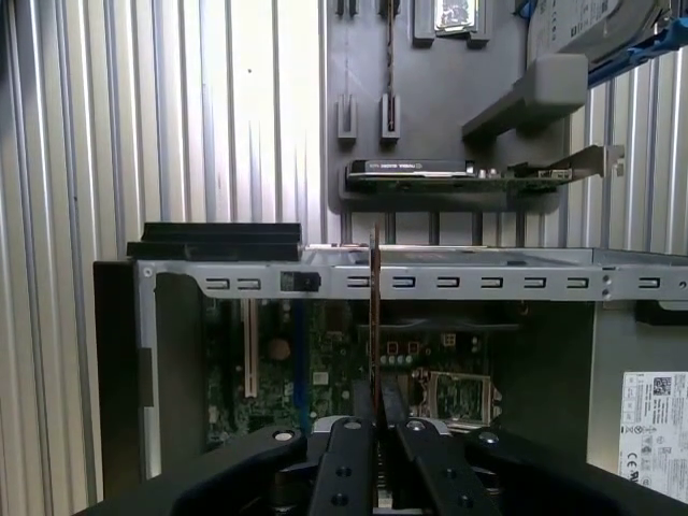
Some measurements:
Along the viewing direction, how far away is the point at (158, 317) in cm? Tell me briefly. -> Looks like 21.7 cm.
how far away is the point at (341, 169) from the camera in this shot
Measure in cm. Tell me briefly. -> That's 36.3 cm.
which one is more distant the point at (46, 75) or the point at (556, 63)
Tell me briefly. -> The point at (46, 75) is further.
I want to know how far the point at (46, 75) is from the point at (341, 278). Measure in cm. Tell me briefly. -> Approximately 33.7 cm.
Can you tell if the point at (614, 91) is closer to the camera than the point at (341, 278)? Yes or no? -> no
